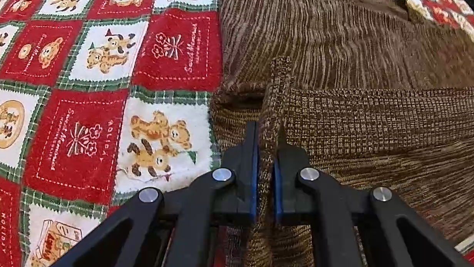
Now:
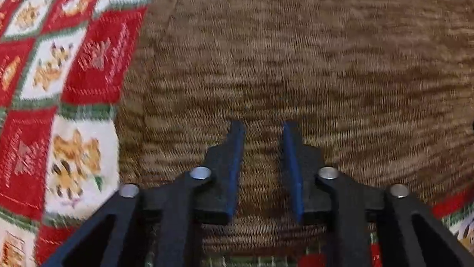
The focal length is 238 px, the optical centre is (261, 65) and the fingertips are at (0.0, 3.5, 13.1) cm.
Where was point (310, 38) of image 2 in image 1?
[342, 60]
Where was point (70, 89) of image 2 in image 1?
[143, 74]
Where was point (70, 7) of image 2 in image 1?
out of view
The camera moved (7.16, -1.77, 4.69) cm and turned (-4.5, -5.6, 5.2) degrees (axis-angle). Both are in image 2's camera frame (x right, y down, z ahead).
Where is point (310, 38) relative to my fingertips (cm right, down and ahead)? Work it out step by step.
Match in image 1: (342, 60)
Lens distortion: too large to triangulate
Depth by eye ≈ 16.1 cm
Right of the camera = (x - centre x) * depth / focal length = (310 - 261) * 16.1 / 238 = 3.3 cm
Down from the camera = (y - centre y) * depth / focal length = (38 - 65) * 16.1 / 238 = -1.8 cm
From the fingertips = (right, down, depth) - fingertips = (3.3, -1.8, 16.1) - (0.0, 3.5, 13.1) = (3.3, -5.3, 3.0) cm
Is that point where the fingertips would close? no
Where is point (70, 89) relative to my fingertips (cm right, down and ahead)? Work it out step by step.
Match in image 1: (143, 74)
Lens distortion: too large to triangulate
Depth by eye ≈ 14.2 cm
Right of the camera ≈ -15.0 cm
Down from the camera ≈ 1.9 cm
From the fingertips = (right, down, depth) - fingertips = (-15.0, 1.9, 14.2) - (0.0, 3.5, 13.1) = (-15.0, -1.6, 1.1) cm
Is that point where the fingertips would close? no
